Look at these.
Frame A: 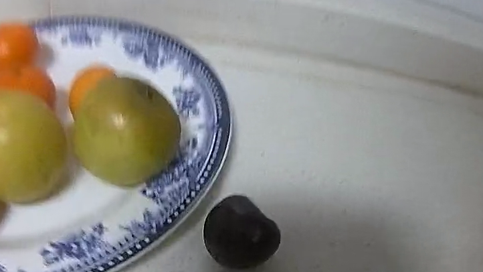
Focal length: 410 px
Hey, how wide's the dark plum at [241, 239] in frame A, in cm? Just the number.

3.0

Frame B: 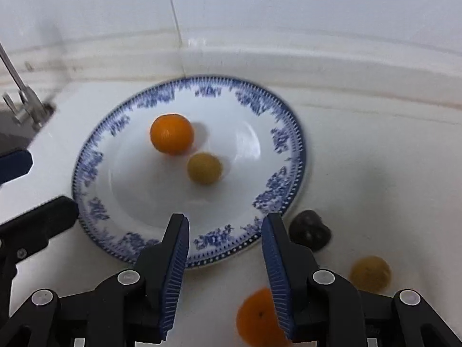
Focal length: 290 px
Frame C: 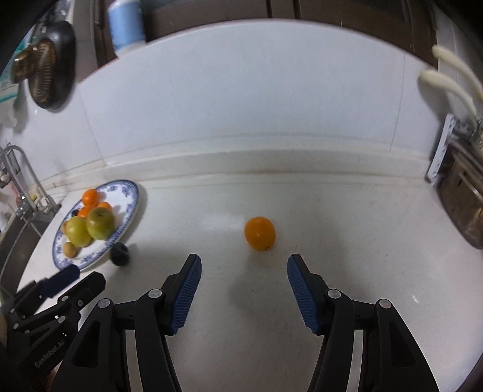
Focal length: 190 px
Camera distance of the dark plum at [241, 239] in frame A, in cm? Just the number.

15.8

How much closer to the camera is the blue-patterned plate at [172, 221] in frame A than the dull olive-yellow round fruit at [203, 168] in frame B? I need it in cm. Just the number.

7.6

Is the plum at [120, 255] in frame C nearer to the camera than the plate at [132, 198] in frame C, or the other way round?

plum

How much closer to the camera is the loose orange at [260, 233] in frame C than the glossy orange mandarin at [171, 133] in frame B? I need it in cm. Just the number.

6.7

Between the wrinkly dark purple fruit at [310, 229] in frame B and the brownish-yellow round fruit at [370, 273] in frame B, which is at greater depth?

wrinkly dark purple fruit

